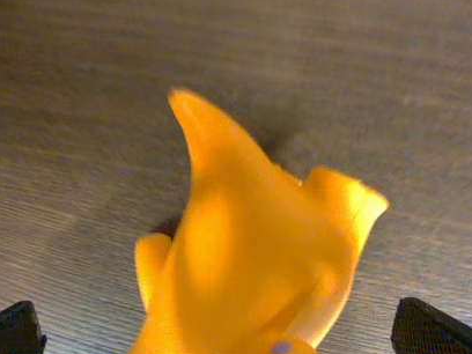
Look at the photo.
What's the fingertip-to-target distance if the target is the orange toy? (Unit: m) Answer in JSON.
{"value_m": 0.014}
